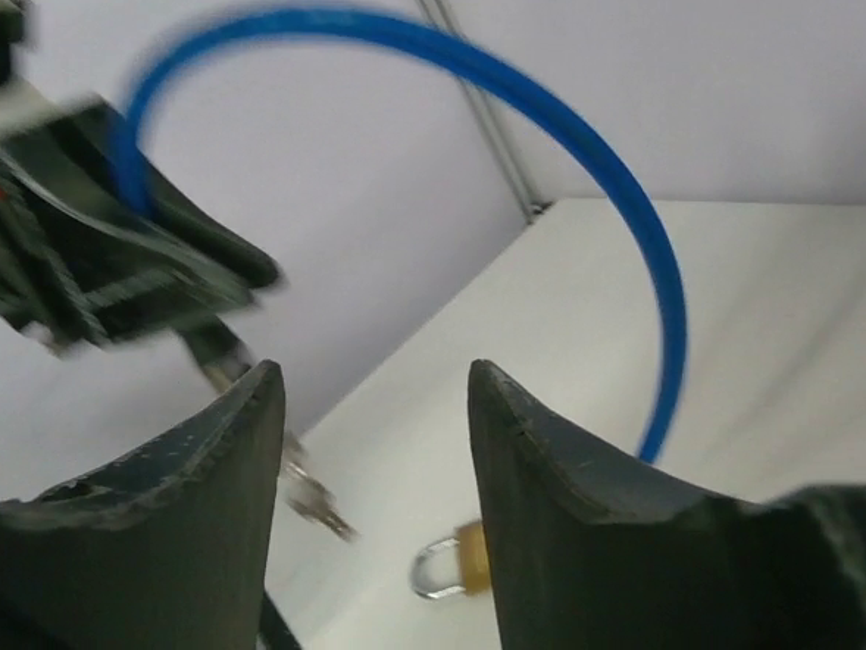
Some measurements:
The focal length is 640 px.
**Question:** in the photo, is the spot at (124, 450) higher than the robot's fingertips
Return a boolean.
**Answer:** false

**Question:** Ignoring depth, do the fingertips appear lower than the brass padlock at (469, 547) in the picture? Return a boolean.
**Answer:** false

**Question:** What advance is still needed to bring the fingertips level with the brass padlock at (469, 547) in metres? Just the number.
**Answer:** 0.097

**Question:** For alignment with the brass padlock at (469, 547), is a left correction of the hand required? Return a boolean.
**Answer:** false

